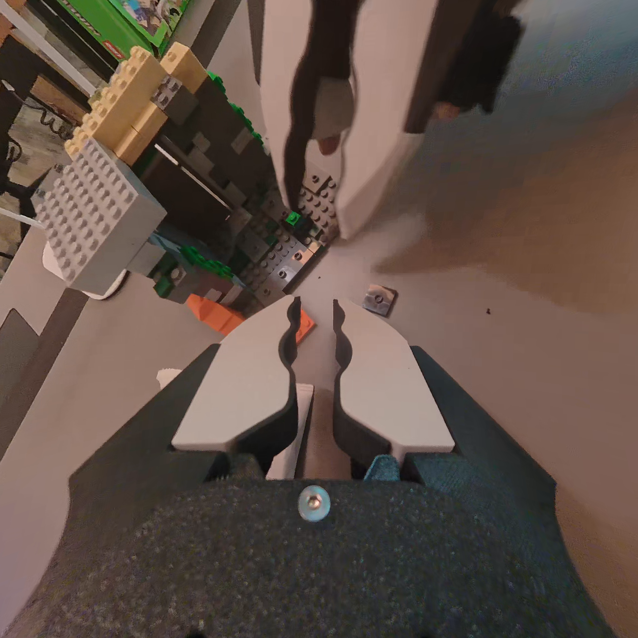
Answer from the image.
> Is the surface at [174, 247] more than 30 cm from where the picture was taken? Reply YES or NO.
NO
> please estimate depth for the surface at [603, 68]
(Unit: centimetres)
Approximately 14.0 cm.
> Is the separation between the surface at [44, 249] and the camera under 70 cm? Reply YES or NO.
YES
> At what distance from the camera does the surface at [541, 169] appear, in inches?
It's about 5.6 in away.
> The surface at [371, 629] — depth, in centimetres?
It's roughly 3.6 cm from the lens.
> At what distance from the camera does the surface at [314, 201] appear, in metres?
I'd estimate 0.186 m.
